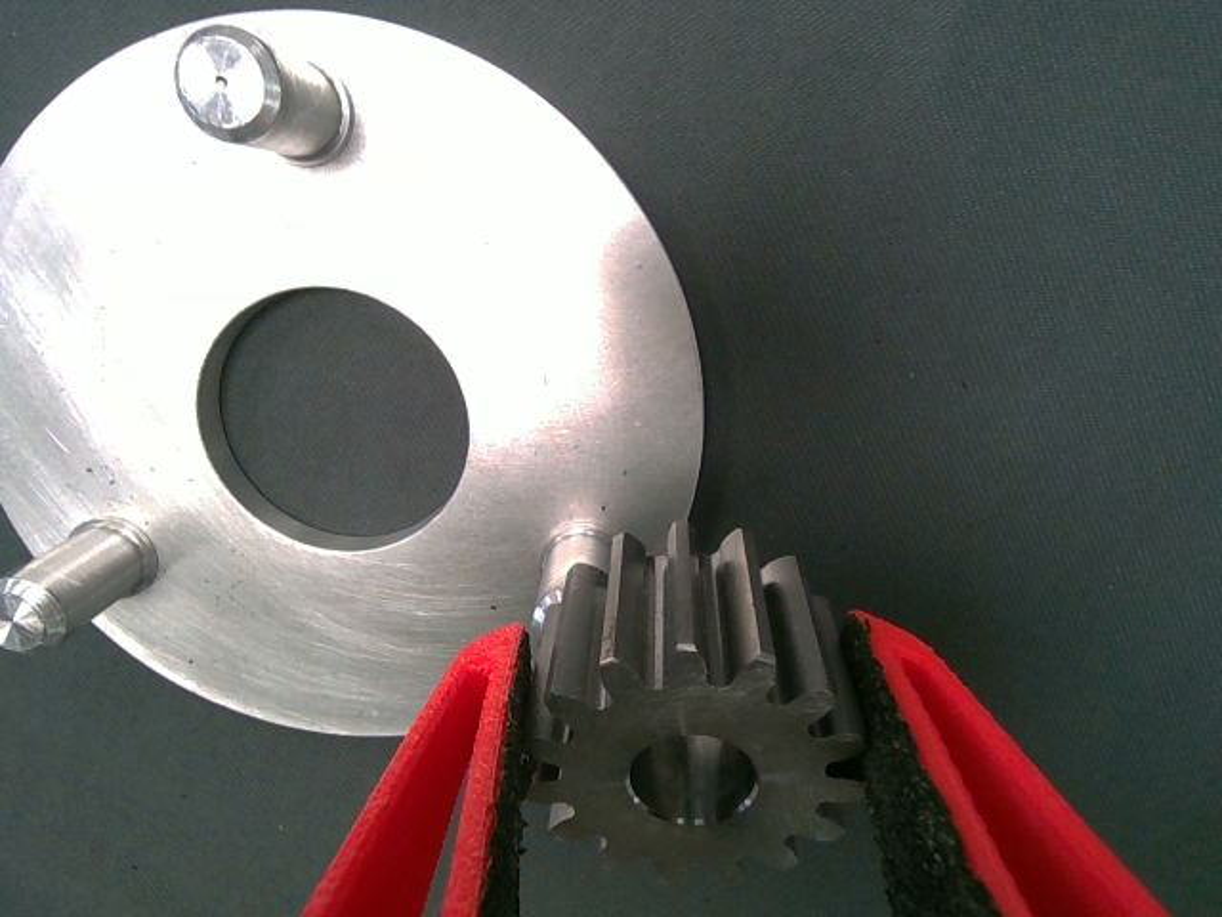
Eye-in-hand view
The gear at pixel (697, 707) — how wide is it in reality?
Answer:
1.4 inches
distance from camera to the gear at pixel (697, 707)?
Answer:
3.1 inches
